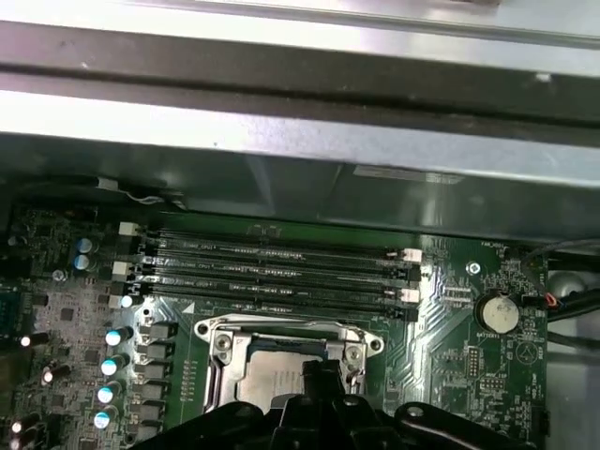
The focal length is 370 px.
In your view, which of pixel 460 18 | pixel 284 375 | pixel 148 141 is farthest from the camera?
pixel 460 18

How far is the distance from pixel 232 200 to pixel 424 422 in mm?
124

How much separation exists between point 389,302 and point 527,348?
3.28 inches

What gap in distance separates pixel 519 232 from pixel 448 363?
8.1 cm

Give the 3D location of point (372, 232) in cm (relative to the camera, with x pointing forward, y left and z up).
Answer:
(20.9, -4.1, -0.2)

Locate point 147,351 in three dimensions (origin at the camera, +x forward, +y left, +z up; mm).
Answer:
(195, 80, -64)

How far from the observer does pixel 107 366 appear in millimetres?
192

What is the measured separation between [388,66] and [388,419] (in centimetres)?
9.7

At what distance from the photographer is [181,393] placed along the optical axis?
199 millimetres

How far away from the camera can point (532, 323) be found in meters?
0.208

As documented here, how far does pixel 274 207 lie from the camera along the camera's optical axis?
0.597ft

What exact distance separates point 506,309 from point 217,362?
0.159m

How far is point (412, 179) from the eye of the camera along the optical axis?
0.378ft

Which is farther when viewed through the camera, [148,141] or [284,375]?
[284,375]

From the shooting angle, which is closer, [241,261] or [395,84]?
[395,84]

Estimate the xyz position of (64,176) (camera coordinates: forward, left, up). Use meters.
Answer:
(0.154, 0.098, 0.022)

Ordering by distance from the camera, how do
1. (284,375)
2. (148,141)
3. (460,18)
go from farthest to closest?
1. (460,18)
2. (284,375)
3. (148,141)

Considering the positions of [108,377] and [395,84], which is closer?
[395,84]

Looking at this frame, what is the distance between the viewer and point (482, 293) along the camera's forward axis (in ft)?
0.686

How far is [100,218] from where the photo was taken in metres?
0.209

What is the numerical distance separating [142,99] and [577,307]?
0.838 ft

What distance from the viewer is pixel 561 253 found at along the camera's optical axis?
0.226m

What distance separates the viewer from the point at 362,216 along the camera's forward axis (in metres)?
0.181
